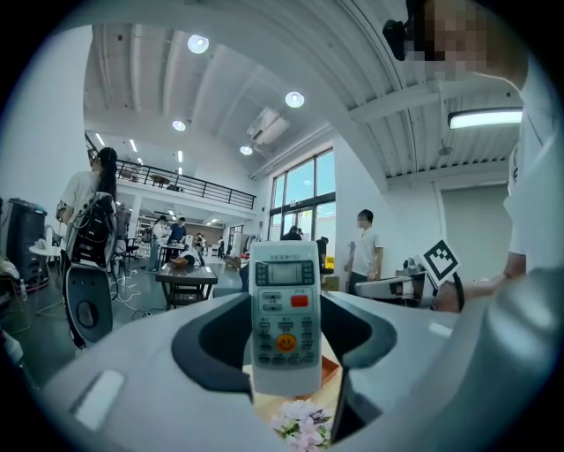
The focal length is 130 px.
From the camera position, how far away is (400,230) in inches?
83.08

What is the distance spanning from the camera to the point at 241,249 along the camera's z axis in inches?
226.35

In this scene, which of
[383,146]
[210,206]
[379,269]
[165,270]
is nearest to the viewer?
[165,270]

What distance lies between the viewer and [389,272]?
214.6 centimetres

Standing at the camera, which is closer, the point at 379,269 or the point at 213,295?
the point at 213,295

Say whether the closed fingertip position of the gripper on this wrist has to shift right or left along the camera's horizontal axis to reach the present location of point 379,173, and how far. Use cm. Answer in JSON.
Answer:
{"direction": "right", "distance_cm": 161.7}

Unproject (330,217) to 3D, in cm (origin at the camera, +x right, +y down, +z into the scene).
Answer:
(133.2, -30.2, 367.4)

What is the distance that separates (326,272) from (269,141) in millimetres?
4988

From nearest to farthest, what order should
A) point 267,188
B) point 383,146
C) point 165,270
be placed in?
point 165,270 → point 383,146 → point 267,188

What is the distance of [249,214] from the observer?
6278 mm

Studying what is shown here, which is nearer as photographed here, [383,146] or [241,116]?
[383,146]

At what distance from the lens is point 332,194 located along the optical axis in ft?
11.845

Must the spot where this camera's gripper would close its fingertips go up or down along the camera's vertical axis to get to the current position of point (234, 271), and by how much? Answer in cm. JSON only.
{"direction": "down", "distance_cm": 146.5}

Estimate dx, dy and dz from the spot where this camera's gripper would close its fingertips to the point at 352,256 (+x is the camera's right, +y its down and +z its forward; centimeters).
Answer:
(142.0, 54.1, 249.1)

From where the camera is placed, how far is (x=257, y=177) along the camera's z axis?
21.211ft

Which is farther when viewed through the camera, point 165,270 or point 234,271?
point 234,271

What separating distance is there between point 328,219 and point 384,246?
1730 millimetres

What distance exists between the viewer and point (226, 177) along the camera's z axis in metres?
5.820

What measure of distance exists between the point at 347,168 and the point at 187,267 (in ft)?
12.681

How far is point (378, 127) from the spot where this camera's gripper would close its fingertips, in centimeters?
211.6

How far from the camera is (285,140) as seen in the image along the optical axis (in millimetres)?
4865

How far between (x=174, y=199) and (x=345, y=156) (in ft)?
20.200

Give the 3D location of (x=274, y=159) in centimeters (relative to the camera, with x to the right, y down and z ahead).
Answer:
(-38.5, -277.3, 501.3)

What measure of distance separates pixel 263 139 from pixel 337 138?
2.716 m

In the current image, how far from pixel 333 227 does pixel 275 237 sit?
2579 millimetres

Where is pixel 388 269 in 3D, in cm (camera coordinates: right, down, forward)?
(205.1, 81.8, 218.1)

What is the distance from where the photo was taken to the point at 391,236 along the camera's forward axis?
2.232 metres
